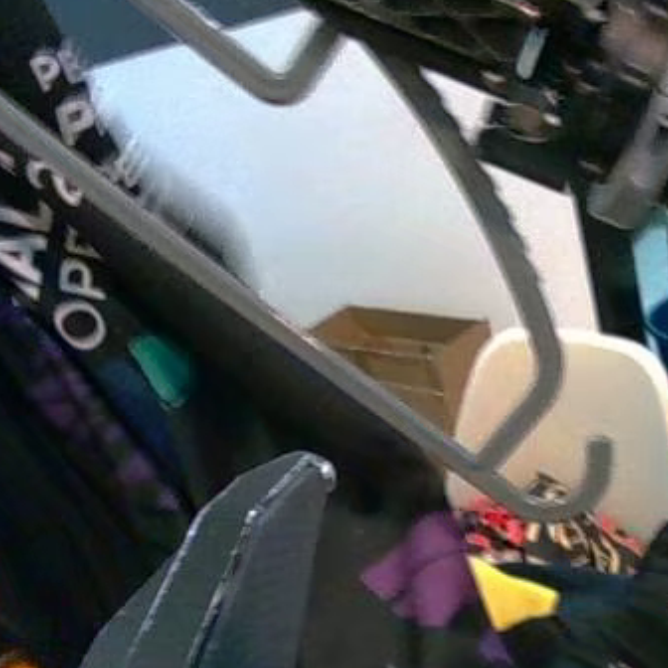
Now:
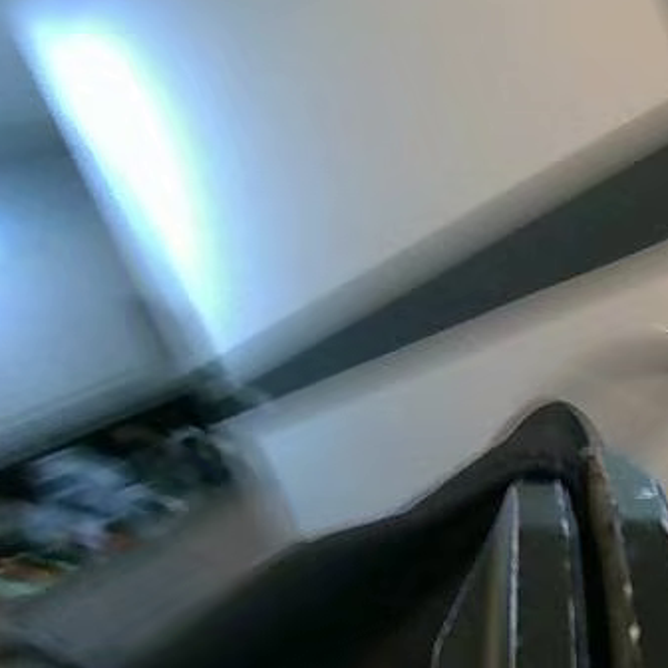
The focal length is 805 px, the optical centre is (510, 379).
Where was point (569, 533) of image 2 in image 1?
on the gripper
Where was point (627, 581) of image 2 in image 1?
on the gripper
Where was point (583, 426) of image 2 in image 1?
moved
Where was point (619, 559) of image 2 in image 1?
on the gripper
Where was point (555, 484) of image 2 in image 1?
on the gripper
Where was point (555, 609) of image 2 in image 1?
on the gripper
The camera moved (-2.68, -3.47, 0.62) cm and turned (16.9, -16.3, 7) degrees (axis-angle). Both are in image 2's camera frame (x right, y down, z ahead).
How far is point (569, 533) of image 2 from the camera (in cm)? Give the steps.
In image 1: it moves with the camera, so can't triangulate
Estimated depth ≈ 8.3 cm
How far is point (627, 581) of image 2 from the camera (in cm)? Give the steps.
In image 1: it moves with the camera, so can't triangulate
Estimated depth ≈ 7.5 cm
